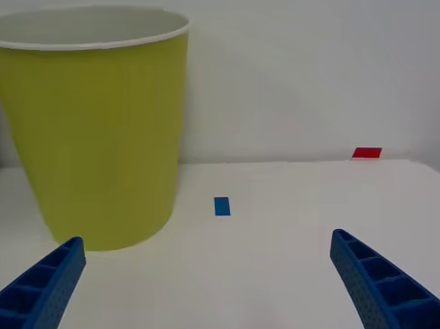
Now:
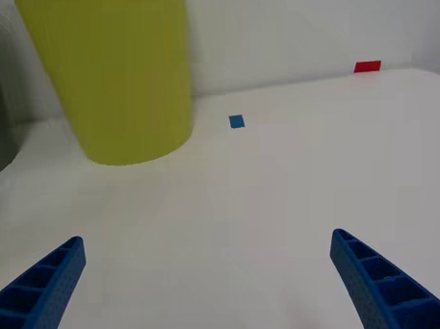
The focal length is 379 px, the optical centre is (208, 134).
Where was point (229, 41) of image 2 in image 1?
[225, 112]
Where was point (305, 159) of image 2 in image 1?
[293, 273]
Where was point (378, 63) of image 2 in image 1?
[379, 150]
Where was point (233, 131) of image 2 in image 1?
[217, 218]
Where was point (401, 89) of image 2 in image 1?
[399, 188]
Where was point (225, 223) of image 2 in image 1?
out of view
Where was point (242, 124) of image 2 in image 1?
[227, 212]
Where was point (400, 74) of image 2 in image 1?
[397, 167]
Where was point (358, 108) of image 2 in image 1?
[353, 207]
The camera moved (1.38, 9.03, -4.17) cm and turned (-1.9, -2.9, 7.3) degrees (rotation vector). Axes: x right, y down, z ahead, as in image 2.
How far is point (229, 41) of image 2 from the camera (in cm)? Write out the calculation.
In image 1: (225, 112)
Lens distortion: small
With the camera's turn undone = (225, 112) rotated by (1.9, 2.9, -7.3) degrees = (241, 96)
Parallax in y = 96 − 41 = 55 px
Pixels from centre = 96 − 134 = -38 px
Depth = (focal length × move down − pixels from centre × move ahead) / parallax = (379 × 9.03 − (-38) × (-4.17)) / 55 = (3422.37 − 158.46) / 55 = 3263.91 / 55 = 59.3 cm
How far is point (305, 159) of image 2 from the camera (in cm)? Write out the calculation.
In image 1: (293, 273)
Lens distortion: small
With the camera's turn undone = (293, 273) rotated by (1.9, 2.9, -7.3) degrees = (329, 248)
Parallax in y = 248 − 159 = 89 px
Pixels from centre = 248 − 134 = 114 px
Depth = (focal length × move down − pixels from centre × move ahead) / parallax = (379 × 9.03 − 114 × (-4.17)) / 89 = (3422.37 − (-475.38)) / 89 = 3897.75 / 89 = 43.8 cm
